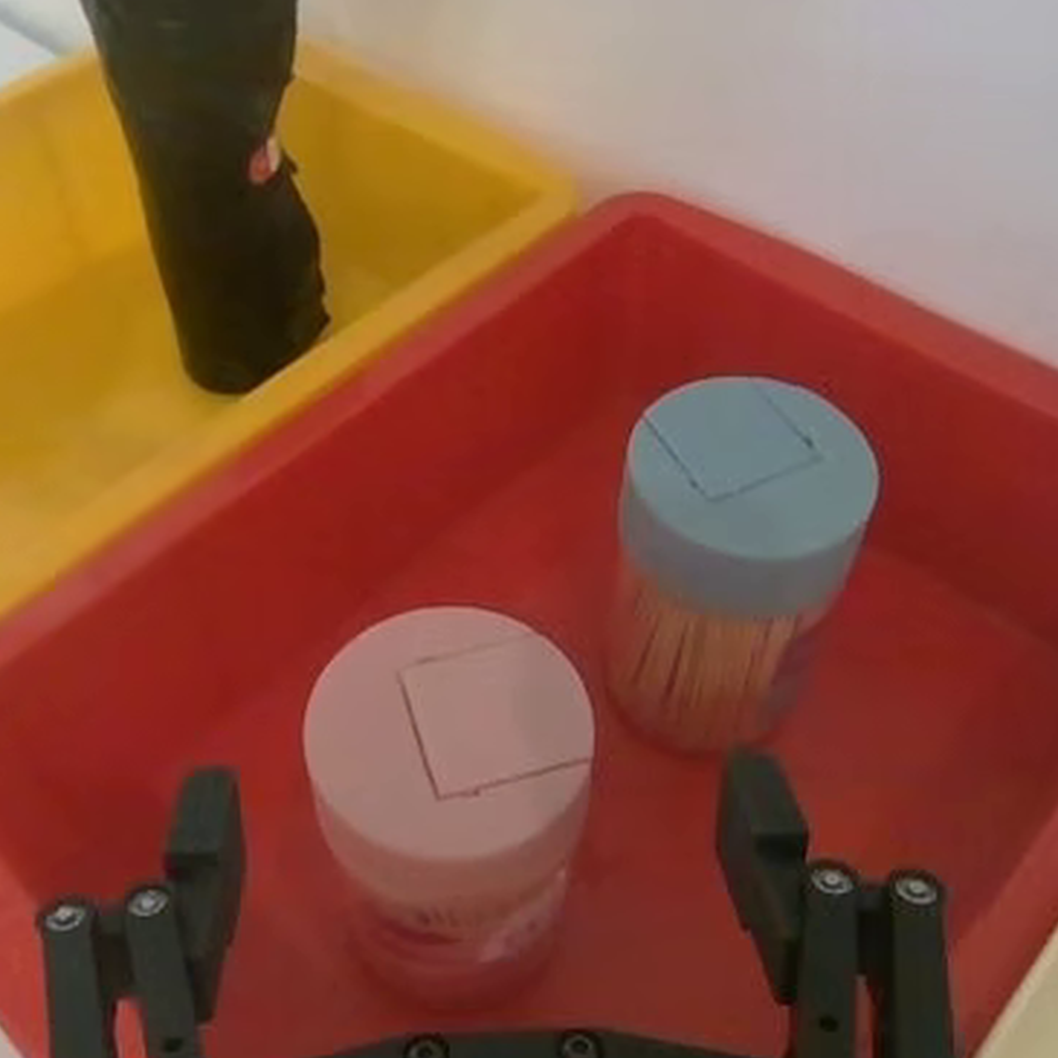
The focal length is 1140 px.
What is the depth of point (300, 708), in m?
0.282
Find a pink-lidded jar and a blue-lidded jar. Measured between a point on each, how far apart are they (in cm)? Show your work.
Pink-lidded jar: at (450, 807), depth ≈ 18.1 cm
Blue-lidded jar: at (743, 560), depth ≈ 21.3 cm
Difference across the image ≈ 6.7 cm
Depth difference = 21.3 − 18.1 = 3.2 cm
Total distance = √(difference across the image² + depth difference²) = √(6.7² + 3.2²) = 7.4 cm
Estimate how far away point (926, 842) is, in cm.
25.7
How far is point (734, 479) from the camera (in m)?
0.222
